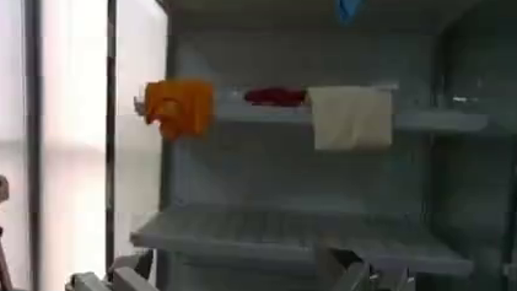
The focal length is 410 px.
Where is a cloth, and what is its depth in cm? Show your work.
Position in the image: (351, 108)
Endpoints: (312, 117), (391, 117)
Size in pixels = 391 - 312 = 79 px
Physical size ≈ 19.2 cm
Depth = focal length · physical size / size in pixels = 410 · 19.2 / 79 = 99.6 cm
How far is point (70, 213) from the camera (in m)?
1.84
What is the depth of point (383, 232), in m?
1.23
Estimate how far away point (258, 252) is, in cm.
108.4
